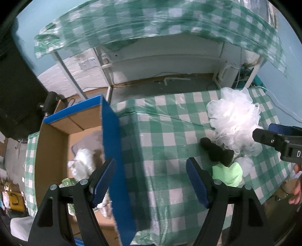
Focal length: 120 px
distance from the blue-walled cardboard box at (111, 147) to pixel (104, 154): 4.4 cm
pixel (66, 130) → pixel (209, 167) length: 42.8 cm
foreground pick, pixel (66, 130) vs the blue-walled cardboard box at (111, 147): the blue-walled cardboard box at (111, 147)
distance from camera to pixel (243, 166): 19.9 cm
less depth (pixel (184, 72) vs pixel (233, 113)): pixel (233, 113)
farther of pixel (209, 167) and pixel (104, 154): pixel (209, 167)
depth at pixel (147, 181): 22.9 cm
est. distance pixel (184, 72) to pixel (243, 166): 84.1 cm
